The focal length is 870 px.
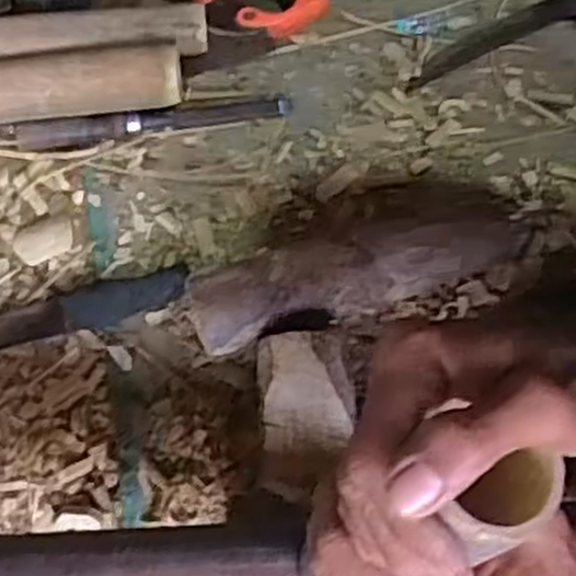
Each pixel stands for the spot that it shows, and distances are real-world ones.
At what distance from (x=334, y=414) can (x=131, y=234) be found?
0.25 metres

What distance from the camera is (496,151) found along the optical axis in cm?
74.8

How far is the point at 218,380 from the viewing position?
2.242 feet

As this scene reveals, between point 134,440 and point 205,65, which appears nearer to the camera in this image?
point 134,440

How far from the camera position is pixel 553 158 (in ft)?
2.42

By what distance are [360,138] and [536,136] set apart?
15.2 cm

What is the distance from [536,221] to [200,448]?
32.7cm

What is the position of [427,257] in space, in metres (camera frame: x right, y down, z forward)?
(0.106, -0.023, 0.661)

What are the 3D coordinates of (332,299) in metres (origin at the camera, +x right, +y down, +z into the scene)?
(0.033, 0.008, 0.651)

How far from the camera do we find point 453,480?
0.968ft

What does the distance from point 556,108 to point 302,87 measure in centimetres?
22.6

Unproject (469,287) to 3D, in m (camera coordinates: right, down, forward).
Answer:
(0.146, -0.001, 0.700)

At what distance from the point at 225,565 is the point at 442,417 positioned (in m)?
0.26

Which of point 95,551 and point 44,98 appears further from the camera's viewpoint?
point 44,98

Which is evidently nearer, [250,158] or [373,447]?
[373,447]

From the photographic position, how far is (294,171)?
0.75 m

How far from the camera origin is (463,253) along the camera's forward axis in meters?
0.66

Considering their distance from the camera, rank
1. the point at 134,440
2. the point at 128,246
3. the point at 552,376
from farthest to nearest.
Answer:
the point at 128,246 → the point at 134,440 → the point at 552,376

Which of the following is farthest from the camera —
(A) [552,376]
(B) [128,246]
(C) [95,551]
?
(B) [128,246]

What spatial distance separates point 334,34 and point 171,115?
0.566 ft

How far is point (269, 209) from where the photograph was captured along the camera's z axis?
743 mm

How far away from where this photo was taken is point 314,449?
0.61 meters

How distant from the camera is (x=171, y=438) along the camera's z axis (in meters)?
0.67
